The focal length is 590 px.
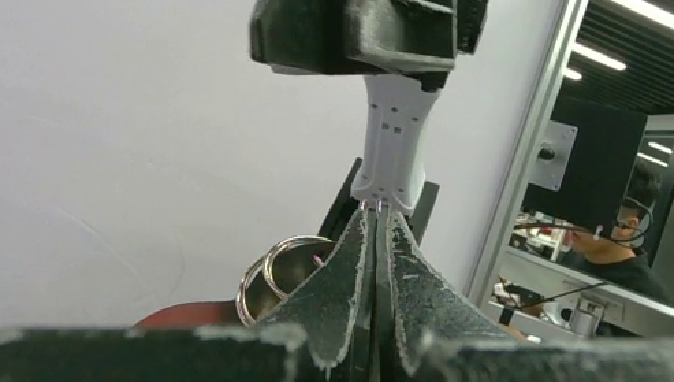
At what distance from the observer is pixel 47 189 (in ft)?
2.584

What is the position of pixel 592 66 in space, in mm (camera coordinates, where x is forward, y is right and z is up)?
(4513, 2047, 995)

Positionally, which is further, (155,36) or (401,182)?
(155,36)

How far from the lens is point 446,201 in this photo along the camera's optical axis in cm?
85.4

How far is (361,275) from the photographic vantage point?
10.2 centimetres

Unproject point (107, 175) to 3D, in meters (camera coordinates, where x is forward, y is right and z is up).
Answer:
(0.795, -0.297, 0.021)

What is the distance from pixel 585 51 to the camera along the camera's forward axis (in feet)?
14.336

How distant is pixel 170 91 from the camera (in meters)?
0.794

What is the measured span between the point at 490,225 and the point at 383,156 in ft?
1.399

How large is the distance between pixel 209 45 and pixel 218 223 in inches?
9.41

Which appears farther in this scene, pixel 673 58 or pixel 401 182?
pixel 673 58

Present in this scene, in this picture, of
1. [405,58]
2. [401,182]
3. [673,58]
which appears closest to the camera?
[405,58]

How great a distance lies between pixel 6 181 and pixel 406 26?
71.4 centimetres

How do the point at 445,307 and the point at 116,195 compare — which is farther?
the point at 116,195

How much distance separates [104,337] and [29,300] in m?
0.859

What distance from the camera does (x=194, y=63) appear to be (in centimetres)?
79.4

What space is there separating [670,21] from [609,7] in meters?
0.387

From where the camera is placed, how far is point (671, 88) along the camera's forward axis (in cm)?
444.9

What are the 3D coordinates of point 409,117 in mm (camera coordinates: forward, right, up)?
(455, 57, 58)

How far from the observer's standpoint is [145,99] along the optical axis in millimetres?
791

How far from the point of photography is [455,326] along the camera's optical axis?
79mm

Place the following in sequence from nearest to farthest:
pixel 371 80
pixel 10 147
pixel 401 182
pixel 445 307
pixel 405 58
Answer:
pixel 445 307
pixel 405 58
pixel 371 80
pixel 401 182
pixel 10 147

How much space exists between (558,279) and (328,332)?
37.88 inches
